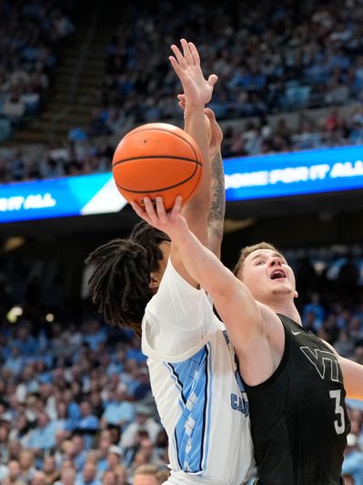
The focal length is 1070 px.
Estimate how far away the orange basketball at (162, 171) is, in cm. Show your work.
Edge pixels: (112, 165), (202, 165)
Physical size ≈ 31.1 cm
Apparent size = 202 - 112 = 90 px
Distance from the camera = focal length · physical size / apparent size = 1070 · 31.1 / 90 = 369.7 cm
